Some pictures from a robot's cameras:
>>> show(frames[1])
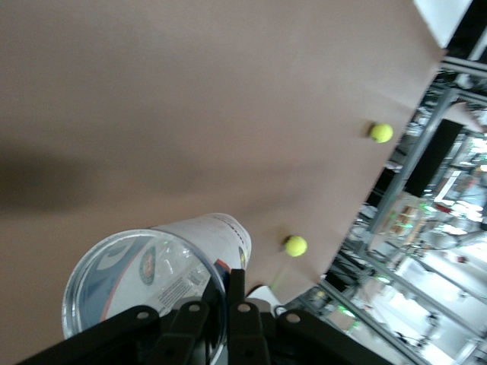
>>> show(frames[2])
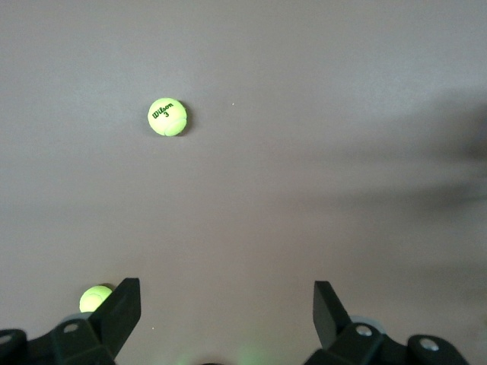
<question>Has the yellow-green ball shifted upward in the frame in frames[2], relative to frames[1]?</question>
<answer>yes</answer>
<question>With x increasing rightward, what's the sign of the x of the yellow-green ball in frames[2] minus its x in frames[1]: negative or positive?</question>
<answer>negative</answer>
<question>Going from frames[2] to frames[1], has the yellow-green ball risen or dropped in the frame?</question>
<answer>dropped</answer>
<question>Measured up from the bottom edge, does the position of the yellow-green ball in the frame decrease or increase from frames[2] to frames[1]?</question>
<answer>decrease</answer>
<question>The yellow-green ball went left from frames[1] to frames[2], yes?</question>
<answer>yes</answer>
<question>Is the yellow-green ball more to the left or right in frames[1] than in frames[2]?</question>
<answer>right</answer>
